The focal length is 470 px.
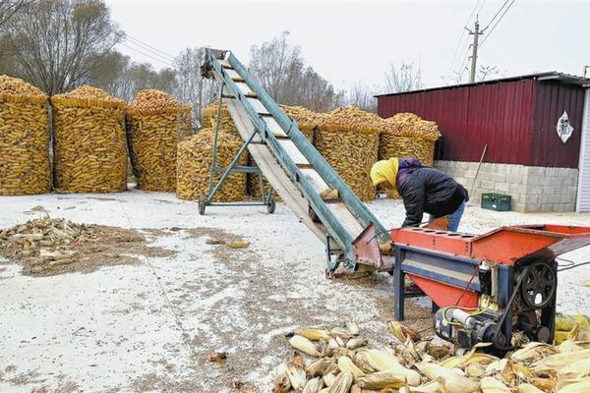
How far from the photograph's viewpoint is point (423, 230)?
3.80 meters

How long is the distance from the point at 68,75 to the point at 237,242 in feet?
67.0

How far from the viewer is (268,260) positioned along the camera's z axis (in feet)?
19.7

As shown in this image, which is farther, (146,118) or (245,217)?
(146,118)

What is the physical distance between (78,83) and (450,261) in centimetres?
2484

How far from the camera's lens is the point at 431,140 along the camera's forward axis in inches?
531

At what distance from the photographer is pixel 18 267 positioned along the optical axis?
521 centimetres

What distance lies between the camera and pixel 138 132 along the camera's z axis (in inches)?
465

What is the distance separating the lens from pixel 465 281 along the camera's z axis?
329cm

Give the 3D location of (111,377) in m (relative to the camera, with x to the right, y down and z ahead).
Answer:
(-1.16, 1.15, 2.98)

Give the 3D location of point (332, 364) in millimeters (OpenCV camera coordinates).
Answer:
(239, 1066, 2969)

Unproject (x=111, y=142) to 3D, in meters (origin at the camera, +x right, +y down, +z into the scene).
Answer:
(-4.30, -1.26, 11.01)

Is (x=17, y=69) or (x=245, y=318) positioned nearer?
(x=245, y=318)

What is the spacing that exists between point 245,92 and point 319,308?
15.1ft

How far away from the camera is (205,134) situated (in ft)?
35.2

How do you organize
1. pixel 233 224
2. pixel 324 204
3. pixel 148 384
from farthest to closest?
pixel 233 224 > pixel 324 204 > pixel 148 384

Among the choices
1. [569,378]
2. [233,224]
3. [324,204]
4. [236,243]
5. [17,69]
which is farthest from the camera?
[17,69]

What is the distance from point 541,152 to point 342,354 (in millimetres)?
10816

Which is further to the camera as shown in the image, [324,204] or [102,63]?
[102,63]

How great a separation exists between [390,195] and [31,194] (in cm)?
903

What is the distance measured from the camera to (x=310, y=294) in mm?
4750

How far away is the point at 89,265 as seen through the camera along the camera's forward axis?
5355mm

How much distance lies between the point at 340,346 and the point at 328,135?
8803 mm
